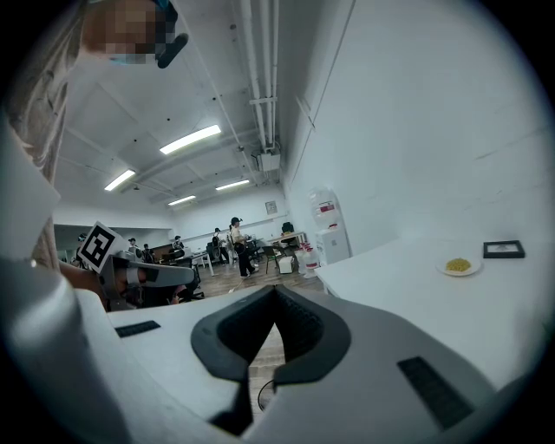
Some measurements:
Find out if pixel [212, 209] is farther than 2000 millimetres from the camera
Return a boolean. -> True
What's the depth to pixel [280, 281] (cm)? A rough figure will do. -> It's 240 centimetres away.
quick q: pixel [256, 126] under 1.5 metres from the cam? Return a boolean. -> False
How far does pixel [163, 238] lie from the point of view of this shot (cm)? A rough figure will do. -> Looks like 473 centimetres.
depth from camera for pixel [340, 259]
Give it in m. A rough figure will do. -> 1.35 metres from the camera.
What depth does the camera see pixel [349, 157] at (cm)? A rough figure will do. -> I'd say 98 centimetres.
